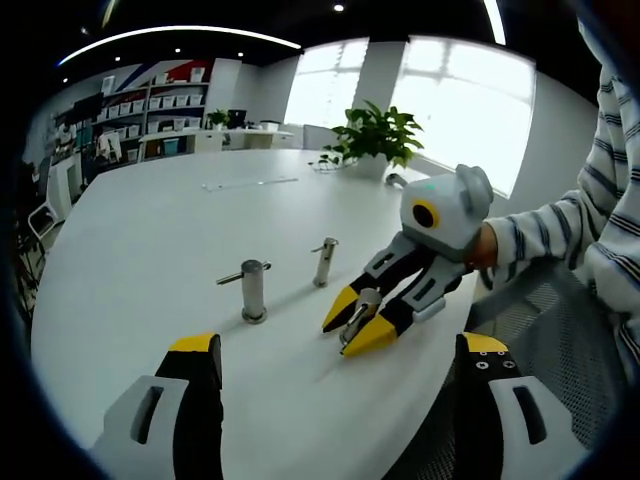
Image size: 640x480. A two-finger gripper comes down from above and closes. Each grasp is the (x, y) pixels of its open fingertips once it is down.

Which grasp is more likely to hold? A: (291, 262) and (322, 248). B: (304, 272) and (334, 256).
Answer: B

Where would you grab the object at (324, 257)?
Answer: [[311, 258], [336, 265]]

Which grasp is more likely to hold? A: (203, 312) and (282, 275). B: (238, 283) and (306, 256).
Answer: A

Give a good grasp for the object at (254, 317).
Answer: [[236, 286], [266, 302]]

